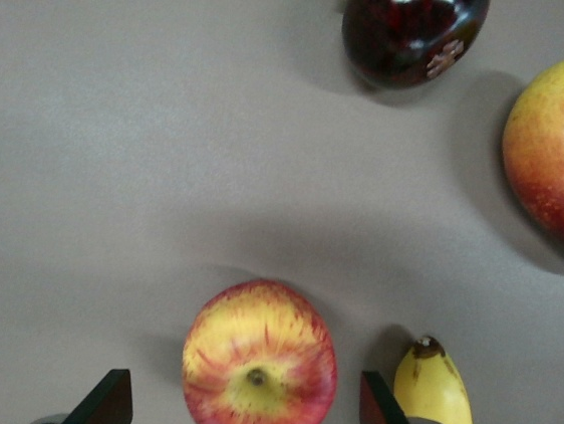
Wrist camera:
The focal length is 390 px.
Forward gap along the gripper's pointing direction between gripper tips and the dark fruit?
Moving straight along its axis, the tool tip reaches the level of the dark fruit after 0.3 in.
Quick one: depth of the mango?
The mango has a depth from the camera of 6.8 in.
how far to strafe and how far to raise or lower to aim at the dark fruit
Depth aside, aligning with the dark fruit needs a move of 2.7 in right and 5.8 in up.
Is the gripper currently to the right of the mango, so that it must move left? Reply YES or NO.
NO
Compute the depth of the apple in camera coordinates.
The distance between the lens and the apple is 6.4 in.
